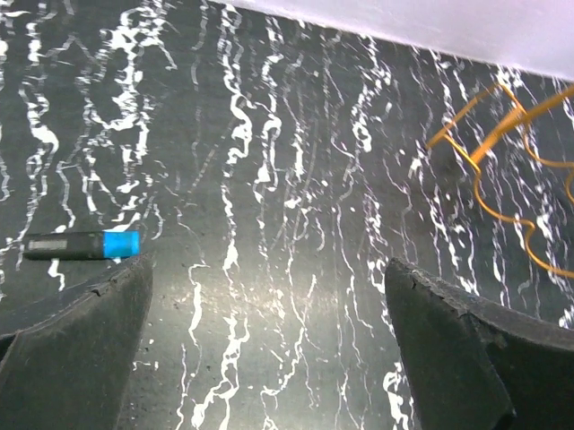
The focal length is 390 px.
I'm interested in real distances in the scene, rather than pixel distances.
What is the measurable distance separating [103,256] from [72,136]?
143 millimetres

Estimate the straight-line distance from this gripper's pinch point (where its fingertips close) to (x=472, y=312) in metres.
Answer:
0.077

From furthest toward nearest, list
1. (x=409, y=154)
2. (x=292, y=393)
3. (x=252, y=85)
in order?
(x=409, y=154), (x=252, y=85), (x=292, y=393)

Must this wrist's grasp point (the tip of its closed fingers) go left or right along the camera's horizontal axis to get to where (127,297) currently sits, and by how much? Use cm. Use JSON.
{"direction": "left", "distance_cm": 4.3}

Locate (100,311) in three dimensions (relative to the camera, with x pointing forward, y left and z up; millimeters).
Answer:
(102, 50, -26)

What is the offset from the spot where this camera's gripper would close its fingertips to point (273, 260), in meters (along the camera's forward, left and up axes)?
(0.296, 0.009, -0.033)

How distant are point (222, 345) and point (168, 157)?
0.219 meters

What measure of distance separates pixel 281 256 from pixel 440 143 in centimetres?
30.9

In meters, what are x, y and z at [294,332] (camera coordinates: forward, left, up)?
(0.427, -0.008, -0.130)

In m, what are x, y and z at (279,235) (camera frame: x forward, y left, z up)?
(0.457, 0.009, -0.024)

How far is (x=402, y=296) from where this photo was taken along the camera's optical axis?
130 millimetres

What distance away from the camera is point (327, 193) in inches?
19.46

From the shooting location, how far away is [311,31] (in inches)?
22.46

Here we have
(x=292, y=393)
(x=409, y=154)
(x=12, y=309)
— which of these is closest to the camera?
(x=12, y=309)

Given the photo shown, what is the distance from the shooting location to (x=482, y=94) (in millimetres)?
641

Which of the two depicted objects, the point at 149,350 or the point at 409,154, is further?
the point at 409,154

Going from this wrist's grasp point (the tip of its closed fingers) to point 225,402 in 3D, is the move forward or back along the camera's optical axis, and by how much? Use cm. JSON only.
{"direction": "forward", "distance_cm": 23.5}

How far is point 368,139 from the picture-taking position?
0.541 metres

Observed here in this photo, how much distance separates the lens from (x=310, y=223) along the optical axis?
0.474 metres

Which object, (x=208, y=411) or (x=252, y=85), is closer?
(x=208, y=411)

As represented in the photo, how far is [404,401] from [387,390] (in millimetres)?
24

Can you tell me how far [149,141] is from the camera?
44.1 cm

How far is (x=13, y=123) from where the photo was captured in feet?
1.312

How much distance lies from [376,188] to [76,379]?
1.537 feet

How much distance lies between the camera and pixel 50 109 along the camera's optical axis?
417 mm

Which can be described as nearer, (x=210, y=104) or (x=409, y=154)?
(x=210, y=104)

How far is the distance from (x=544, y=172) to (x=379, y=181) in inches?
12.27
